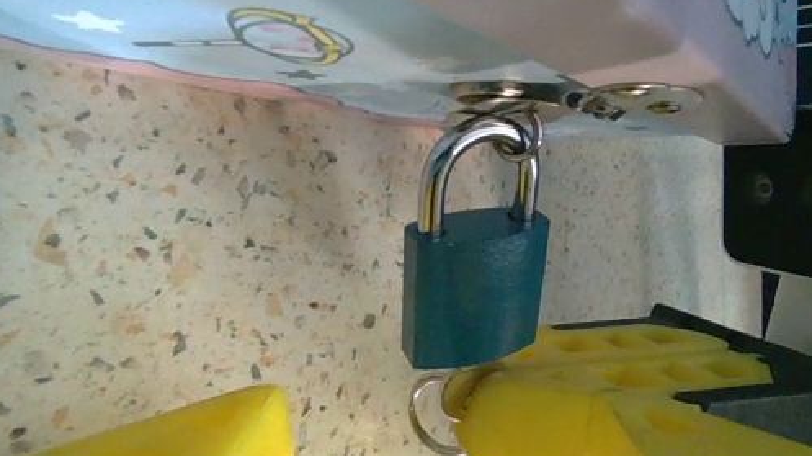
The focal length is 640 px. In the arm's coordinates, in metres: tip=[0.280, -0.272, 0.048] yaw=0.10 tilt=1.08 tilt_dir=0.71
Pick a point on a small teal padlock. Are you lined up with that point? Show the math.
Small teal padlock: at (472, 283)
Where the gripper would land if lowered vertically: (265, 384)
Error right in the picture: about 0.010 m
Error up in the picture: about 0.019 m
Picture right, in the arm's axes = (cos(yaw), sin(yaw)) = (cos(0.10), sin(0.10)) = (0.995, 0.100)
Picture up, in the arm's axes = (-sin(yaw), cos(yaw)) = (-0.100, 0.995)
Move = error right * picture right + error up * picture up = 0.010 * (0.995, 0.100) + 0.019 * (-0.100, 0.995) = (0.008, 0.020) m
Goal = tip + move = (0.280, -0.272) + (0.008, 0.020) = (0.288, -0.252) m
Distance to move = sqrt(0.008^2 + 0.020^2) = 0.022 m
Lined up (within 0.02 m)? 0.022 >= 0.02, so no
